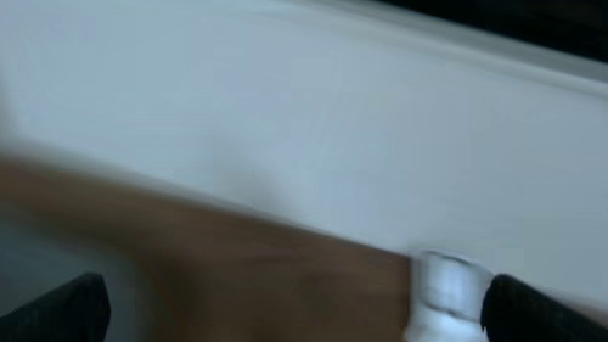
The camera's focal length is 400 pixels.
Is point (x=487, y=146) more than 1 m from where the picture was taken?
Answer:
No.
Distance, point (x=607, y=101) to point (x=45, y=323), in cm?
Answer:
Approximately 58.8 cm.
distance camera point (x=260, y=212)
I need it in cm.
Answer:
Approximately 67.8 cm.
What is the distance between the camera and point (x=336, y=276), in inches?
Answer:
Approximately 25.3 in.
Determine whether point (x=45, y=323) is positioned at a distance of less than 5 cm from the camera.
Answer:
No.
